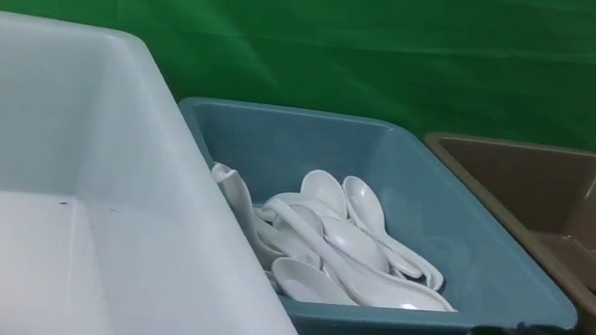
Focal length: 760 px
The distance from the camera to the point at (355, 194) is 708 mm.
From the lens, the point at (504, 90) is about 741 mm away.
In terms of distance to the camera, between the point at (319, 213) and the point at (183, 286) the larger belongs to the point at (319, 213).
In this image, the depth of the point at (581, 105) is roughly 779 mm.
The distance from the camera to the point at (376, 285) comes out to 579 mm.
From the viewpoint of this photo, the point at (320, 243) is 602 mm away.
